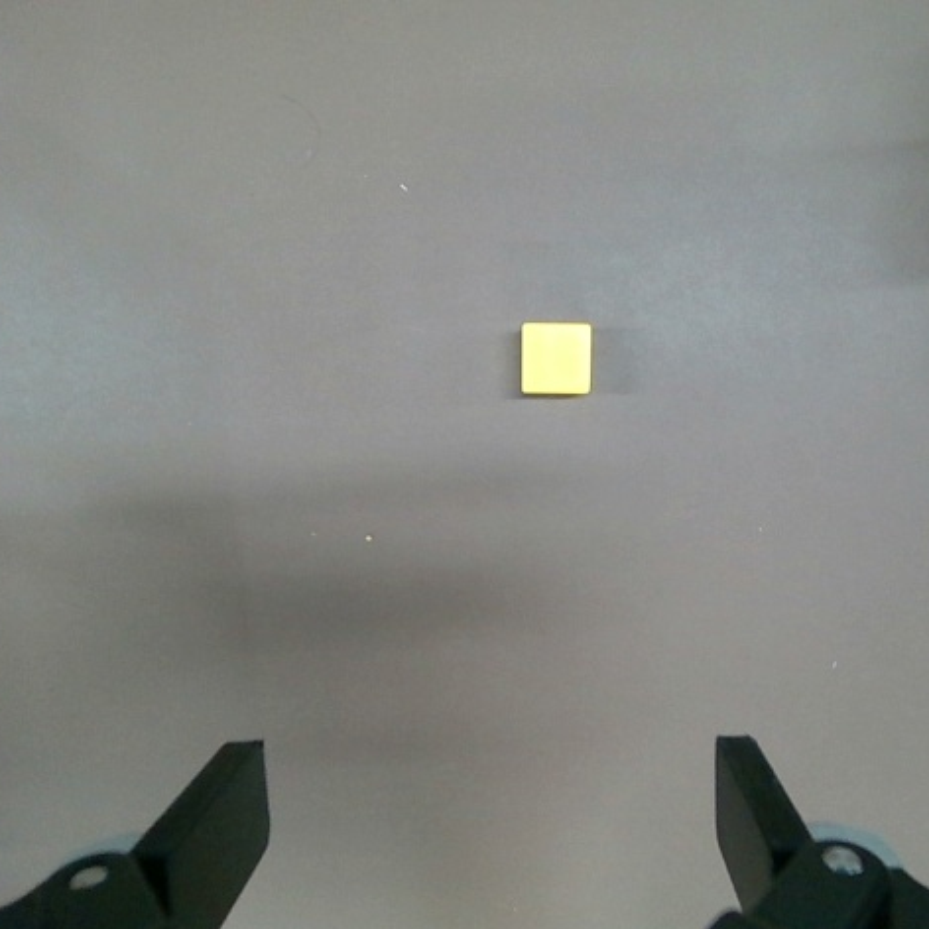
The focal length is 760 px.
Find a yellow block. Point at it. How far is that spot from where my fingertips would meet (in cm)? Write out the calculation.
Where the fingertips would meet: pixel (492, 752), depth ≈ 16.4 cm
Yellow block: pixel (552, 345), depth ≈ 54.9 cm
Forward = object depth − fingertip depth = 54.9 − 16.4 = 38.5 cm
Right of the fingertips ≈ 1.8 cm
Down from the fingertips ≈ -15.3 cm
Distance = √(forward² + right² + down²) = √(38.5² + 1.8² + (-15.3)²) = 41.5 cm
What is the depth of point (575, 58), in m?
0.562
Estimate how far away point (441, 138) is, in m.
0.574
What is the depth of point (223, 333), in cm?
59.9
